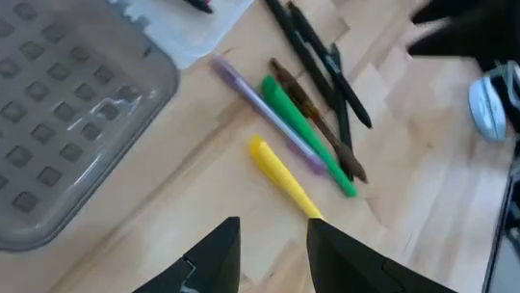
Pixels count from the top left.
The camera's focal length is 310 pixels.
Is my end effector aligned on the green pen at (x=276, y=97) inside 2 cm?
Nope
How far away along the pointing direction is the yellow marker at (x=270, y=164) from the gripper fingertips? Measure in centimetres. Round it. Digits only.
13
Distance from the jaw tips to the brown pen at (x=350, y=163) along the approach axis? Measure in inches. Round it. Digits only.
7
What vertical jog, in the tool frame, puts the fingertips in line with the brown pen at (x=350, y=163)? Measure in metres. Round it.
down 0.03
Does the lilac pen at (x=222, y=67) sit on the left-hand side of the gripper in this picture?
Yep
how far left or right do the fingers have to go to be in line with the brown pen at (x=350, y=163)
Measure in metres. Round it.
right 0.08
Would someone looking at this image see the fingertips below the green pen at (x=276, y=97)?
Yep
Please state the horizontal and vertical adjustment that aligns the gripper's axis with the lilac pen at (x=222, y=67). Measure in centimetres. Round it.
left 3, then up 5
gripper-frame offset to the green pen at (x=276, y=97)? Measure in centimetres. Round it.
right 1, then up 3, then forward 17
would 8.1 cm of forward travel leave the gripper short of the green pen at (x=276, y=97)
Yep
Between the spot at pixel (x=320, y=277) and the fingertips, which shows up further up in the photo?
The fingertips
